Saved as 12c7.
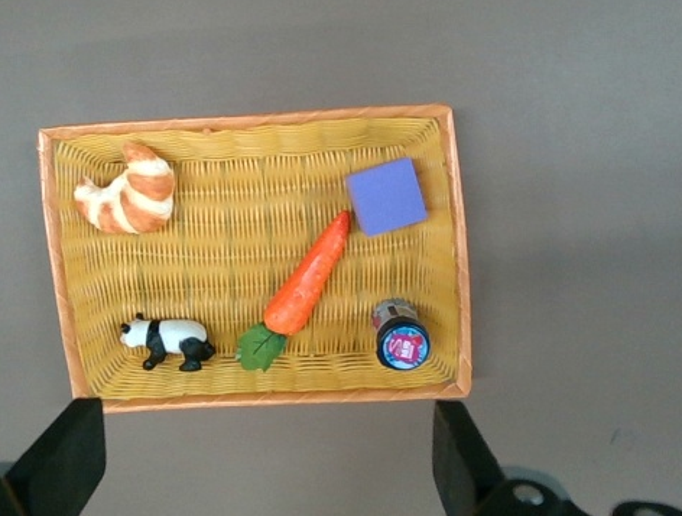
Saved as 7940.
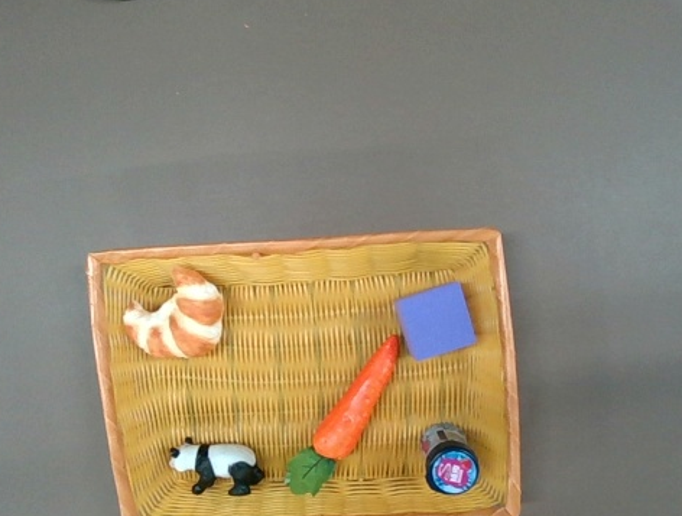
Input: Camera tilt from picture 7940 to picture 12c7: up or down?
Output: Down.
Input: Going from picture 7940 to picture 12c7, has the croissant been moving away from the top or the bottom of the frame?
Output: The bottom.
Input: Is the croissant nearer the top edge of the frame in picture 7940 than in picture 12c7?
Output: No.
